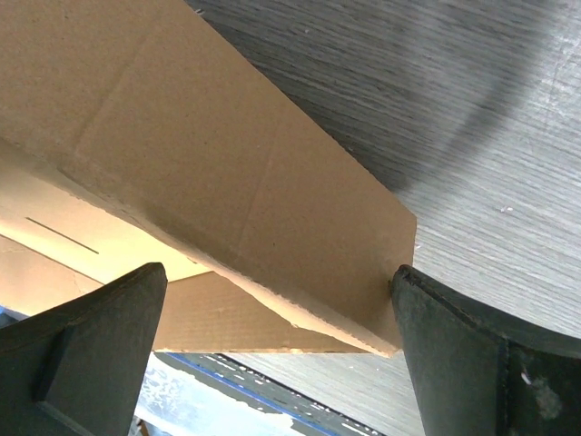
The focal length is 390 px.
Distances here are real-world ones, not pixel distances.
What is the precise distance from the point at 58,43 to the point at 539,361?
0.113 m

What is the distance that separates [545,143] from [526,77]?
0.091 feet

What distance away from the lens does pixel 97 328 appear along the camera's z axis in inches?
3.72

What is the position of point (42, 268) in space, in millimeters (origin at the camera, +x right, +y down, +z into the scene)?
(-212, 43, 327)

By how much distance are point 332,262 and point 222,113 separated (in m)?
0.058

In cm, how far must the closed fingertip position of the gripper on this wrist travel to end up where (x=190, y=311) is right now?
13.7

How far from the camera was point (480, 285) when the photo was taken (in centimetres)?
21.0

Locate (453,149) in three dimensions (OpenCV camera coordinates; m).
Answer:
(0.067, -0.028, 0.164)

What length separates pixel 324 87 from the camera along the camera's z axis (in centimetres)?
16.6

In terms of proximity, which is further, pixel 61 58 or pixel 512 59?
pixel 512 59

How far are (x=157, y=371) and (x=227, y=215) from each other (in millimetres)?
526

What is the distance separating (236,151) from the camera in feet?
0.366

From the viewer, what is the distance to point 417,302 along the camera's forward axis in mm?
121

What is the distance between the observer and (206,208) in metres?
0.102

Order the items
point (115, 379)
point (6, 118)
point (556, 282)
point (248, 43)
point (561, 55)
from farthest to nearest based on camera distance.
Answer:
point (556, 282)
point (248, 43)
point (561, 55)
point (115, 379)
point (6, 118)

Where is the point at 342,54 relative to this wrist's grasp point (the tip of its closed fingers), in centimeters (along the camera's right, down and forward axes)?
(2.6, -8.3, 0.5)

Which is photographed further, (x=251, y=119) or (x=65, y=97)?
(x=251, y=119)

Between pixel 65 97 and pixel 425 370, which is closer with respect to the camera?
pixel 65 97

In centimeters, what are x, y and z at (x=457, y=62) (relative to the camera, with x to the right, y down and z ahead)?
(5.9, -5.5, 14.1)

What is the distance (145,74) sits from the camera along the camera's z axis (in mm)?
97

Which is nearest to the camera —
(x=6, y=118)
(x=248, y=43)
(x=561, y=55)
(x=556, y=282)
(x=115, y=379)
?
(x=6, y=118)

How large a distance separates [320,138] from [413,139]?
0.172 feet

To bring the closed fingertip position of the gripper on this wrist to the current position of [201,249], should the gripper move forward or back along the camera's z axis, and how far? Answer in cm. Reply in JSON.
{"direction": "back", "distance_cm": 4.8}

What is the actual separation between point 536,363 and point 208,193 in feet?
0.260

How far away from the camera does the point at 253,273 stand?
11.0cm

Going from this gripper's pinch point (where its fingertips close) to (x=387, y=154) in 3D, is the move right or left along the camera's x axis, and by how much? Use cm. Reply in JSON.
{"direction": "right", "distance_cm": 4.9}

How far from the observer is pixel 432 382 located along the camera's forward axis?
4.26 inches
